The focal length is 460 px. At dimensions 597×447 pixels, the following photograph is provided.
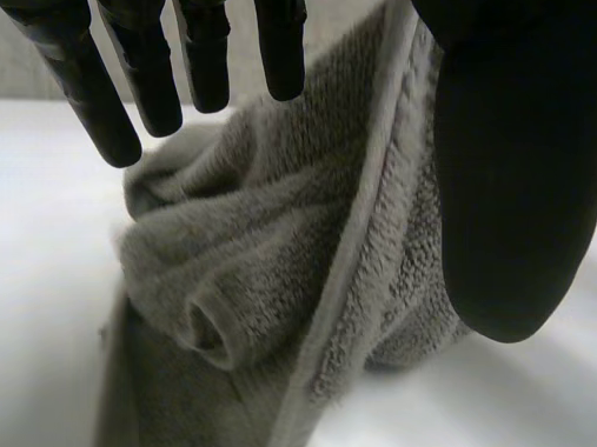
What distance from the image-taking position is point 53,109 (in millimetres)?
622

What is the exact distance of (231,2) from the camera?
0.72 metres

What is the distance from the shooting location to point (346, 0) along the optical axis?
0.82 m

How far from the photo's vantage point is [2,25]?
595 mm

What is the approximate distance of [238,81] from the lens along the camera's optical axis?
0.78 metres

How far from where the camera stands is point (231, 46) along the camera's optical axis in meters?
0.75

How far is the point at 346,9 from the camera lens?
0.82m

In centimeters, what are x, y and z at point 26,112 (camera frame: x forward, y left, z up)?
(59.5, 35.2, 14.4)

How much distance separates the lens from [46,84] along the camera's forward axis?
64.5 centimetres

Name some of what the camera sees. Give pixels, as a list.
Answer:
- towel (256,265)
